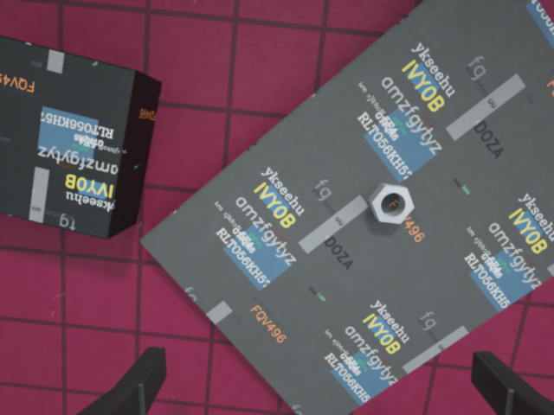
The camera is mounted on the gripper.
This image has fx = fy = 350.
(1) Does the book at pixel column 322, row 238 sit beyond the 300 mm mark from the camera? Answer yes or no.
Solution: no
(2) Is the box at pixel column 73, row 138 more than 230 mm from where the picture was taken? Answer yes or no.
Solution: no
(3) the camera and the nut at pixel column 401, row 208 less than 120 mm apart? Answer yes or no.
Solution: no
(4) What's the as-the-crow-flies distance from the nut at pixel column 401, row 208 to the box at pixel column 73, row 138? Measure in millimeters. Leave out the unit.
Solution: 142
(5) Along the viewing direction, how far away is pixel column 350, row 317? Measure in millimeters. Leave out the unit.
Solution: 175
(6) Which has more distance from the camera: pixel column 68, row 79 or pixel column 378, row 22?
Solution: pixel column 378, row 22
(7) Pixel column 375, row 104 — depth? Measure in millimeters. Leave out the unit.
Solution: 156
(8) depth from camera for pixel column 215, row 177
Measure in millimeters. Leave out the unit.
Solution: 165
